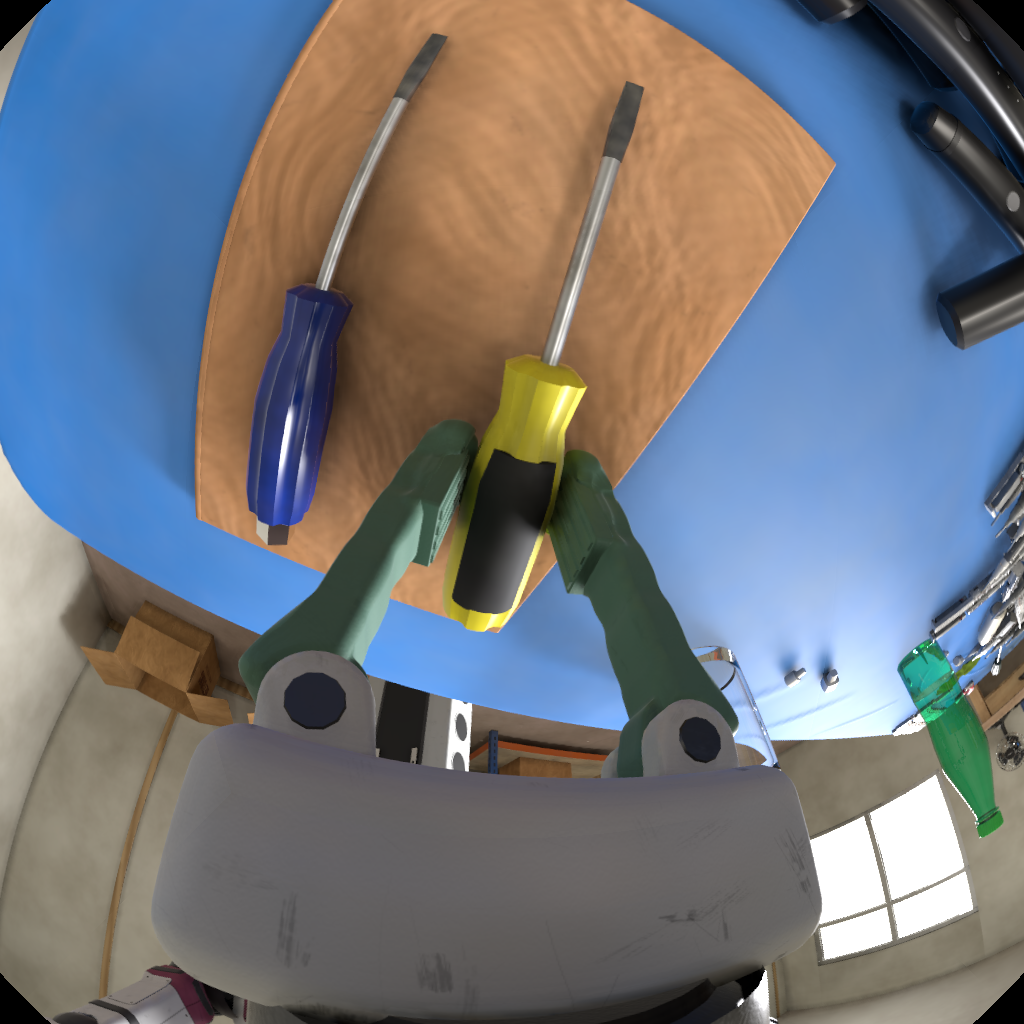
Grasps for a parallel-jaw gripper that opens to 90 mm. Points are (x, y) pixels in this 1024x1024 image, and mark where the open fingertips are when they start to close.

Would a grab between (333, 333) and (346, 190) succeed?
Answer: No

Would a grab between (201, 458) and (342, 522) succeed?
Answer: No

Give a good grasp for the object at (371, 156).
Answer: [[242, 345], [384, 405]]

